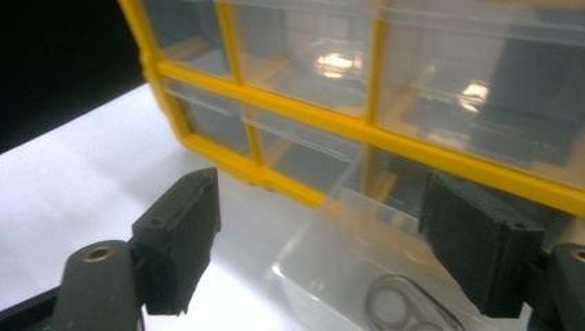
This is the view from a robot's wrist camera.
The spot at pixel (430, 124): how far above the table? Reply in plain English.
It's 133 mm up.
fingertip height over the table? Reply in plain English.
The tips are 161 mm up.
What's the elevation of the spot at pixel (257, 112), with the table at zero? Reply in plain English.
It's 101 mm up.
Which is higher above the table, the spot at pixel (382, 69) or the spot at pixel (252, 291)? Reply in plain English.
The spot at pixel (382, 69) is higher.
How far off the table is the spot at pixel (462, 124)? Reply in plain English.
It's 139 mm up.
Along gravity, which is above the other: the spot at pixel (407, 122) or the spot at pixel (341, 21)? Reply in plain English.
It's the spot at pixel (341, 21).
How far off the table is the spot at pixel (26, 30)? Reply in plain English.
It's 130 mm up.
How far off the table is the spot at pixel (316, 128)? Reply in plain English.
It's 106 mm up.
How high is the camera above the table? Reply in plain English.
The camera is at 243 mm.
